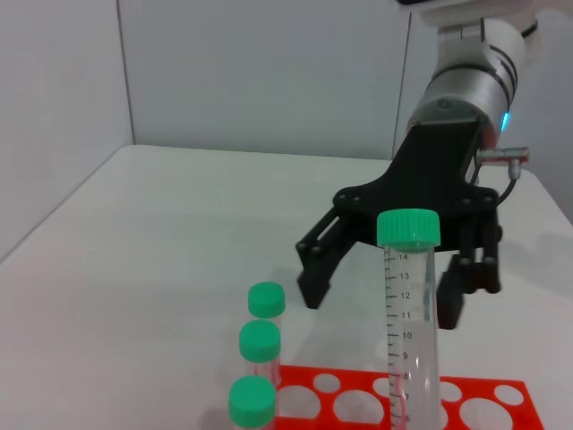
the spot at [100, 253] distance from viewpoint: 54 centimetres
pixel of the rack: [299, 381]
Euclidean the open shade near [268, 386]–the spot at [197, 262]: not in frame
